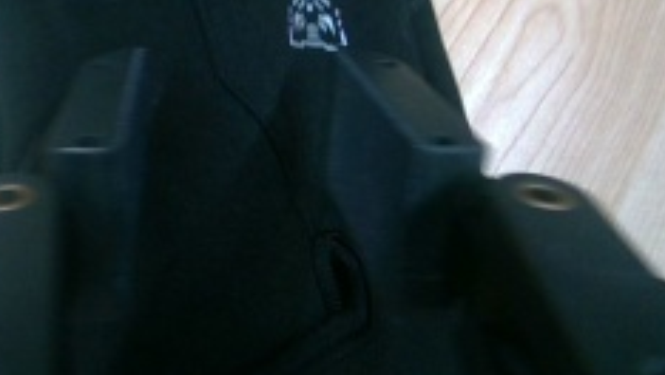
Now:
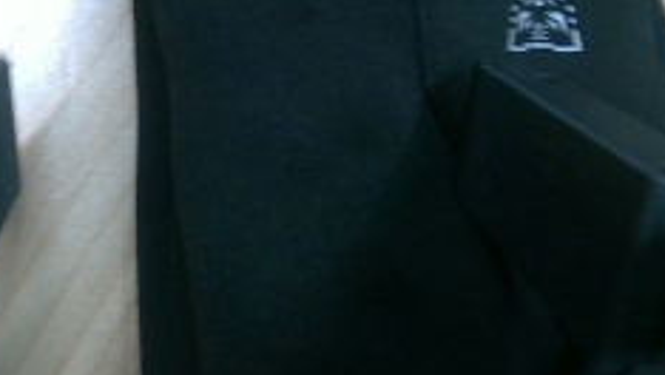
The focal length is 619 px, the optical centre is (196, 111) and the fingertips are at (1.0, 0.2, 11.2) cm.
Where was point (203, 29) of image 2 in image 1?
[31, 64]
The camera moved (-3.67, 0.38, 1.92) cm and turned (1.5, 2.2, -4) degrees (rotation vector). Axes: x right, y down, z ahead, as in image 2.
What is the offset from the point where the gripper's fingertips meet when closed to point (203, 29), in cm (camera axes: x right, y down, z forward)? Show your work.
Match in image 1: (31, 64)
Lens distortion: small
With the camera's turn undone = (31, 64) rotated by (-1.5, -2.2, 4) degrees = (9, 68)
Shift in x = 9 - 203 = -194 px
Pixels from centre = 9 - 196 = -187 px
Depth = (focal length × move right - pixels from centre × move ahead) / shift = (619 × (-3.67) - (-187) × 1.92) / (-194) = (-2271.73 - (-359.04)) / (-194) = -1912.69 / (-194) = 9.9 cm
Right of the camera = (x - centre x) × depth / focal length = (203 - 196) × 9.9 / 619 = 0.1 cm
Down from the camera = (y - centre y) × depth / focal length = (29 - 111) × 9.9 / 619 = -1.3 cm
Offset = (right, down, depth) - fingertips = (0.1, -1.3, 9.9) - (1.0, 0.2, 11.2) = (-0.9, -1.5, -1.3) cm
Is that point where the fingertips would close? no
